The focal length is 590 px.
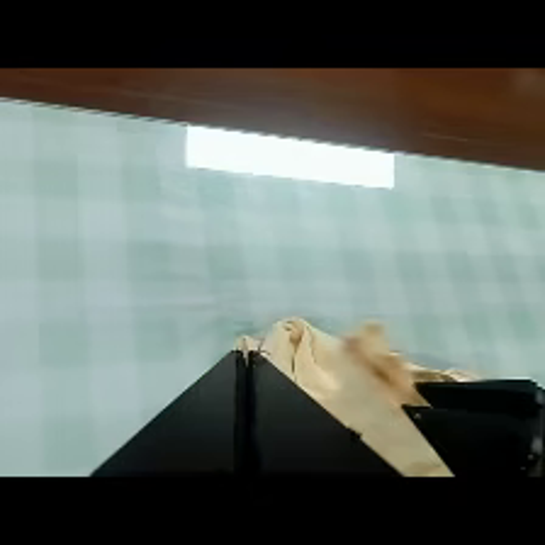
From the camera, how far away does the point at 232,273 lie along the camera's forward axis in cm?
56.0

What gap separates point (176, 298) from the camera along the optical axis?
1.726ft

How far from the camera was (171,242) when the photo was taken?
0.544 m

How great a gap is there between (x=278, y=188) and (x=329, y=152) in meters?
0.095

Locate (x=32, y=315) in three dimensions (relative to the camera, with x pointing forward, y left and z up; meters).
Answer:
(0.467, 0.177, -0.027)

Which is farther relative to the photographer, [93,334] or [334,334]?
[334,334]

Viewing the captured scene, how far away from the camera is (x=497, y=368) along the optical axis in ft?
2.179

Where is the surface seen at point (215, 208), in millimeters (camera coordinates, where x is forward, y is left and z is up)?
(579, 38, 73)

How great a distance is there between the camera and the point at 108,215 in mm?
526

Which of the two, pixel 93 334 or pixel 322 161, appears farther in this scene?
pixel 322 161

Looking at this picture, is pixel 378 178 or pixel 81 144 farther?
pixel 378 178

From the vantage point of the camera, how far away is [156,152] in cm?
57.4

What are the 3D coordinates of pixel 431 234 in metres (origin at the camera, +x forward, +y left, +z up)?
(0.698, -0.212, 0.056)

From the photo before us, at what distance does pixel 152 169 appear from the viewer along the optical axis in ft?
1.849

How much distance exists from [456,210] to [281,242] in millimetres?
268

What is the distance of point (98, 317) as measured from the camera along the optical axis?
489 millimetres

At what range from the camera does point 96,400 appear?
0.464 meters

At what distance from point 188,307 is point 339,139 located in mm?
314

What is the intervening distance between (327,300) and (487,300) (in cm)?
22.9

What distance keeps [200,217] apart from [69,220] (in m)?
0.124

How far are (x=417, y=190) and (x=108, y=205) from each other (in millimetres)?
382
